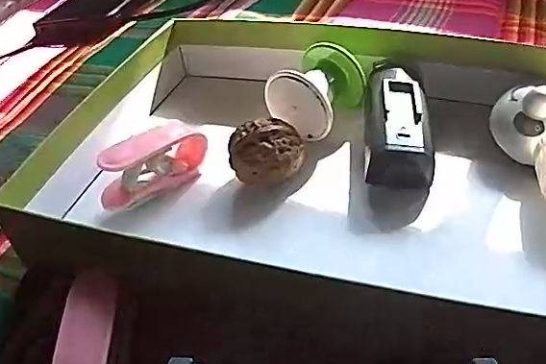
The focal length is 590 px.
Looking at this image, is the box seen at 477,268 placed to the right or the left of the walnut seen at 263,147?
Right.

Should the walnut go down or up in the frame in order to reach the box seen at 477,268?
Down.

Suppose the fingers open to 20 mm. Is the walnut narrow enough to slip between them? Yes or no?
No.

